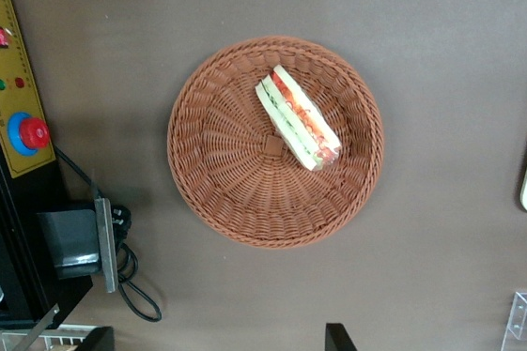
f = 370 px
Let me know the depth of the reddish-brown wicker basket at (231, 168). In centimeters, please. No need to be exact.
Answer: 55 cm
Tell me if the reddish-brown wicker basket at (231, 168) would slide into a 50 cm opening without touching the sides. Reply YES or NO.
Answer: YES
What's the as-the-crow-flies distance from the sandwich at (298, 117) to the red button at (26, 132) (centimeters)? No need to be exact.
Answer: 36 cm
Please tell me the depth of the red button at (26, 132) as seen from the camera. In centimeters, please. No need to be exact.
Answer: 48 cm
